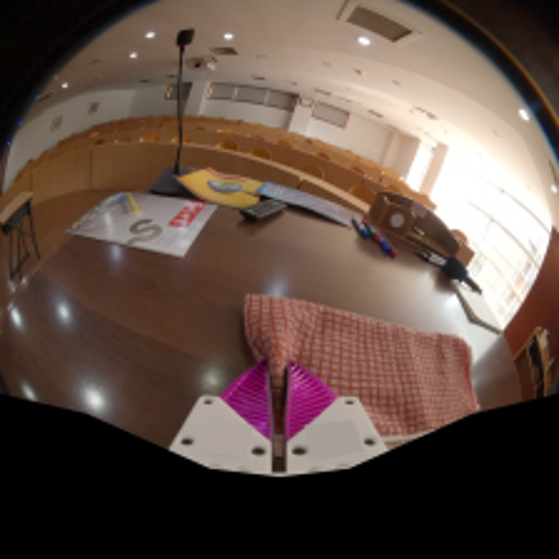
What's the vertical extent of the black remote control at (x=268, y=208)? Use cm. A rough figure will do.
About 2 centimetres.
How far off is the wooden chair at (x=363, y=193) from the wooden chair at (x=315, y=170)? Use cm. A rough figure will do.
About 64 centimetres.
